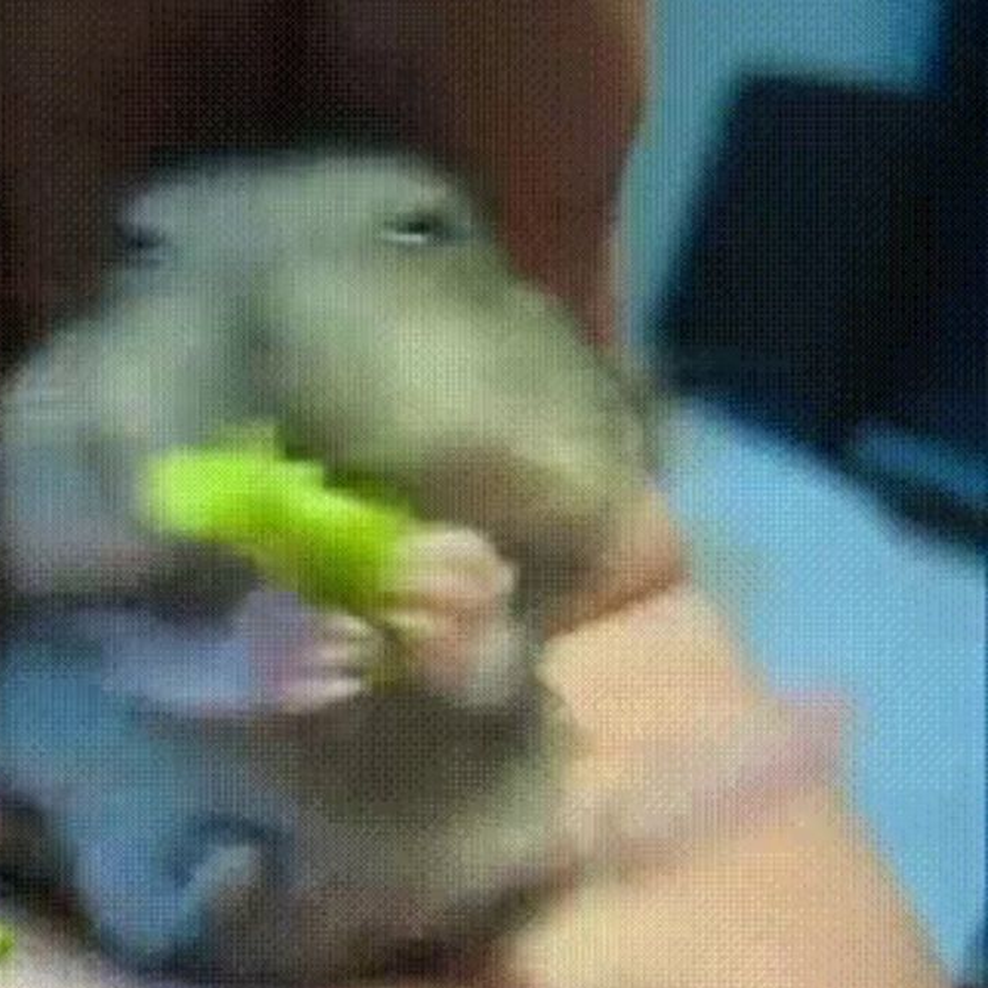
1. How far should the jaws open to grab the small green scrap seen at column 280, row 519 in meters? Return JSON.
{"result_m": 0.007}
